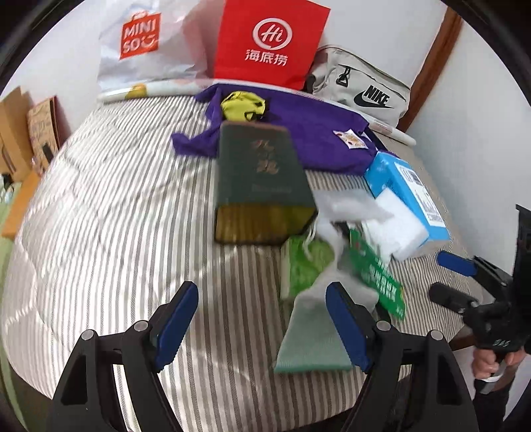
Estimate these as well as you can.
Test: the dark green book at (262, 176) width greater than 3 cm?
yes
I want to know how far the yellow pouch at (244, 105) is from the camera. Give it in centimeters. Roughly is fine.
About 27 cm.
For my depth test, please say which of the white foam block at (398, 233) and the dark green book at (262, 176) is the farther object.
It would be the white foam block.
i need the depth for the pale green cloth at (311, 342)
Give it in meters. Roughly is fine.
Somewhere near 0.14 m.
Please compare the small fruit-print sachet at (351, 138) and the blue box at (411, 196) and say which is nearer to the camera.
The blue box is closer to the camera.
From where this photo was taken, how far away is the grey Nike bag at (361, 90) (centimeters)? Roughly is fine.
39 cm, roughly.
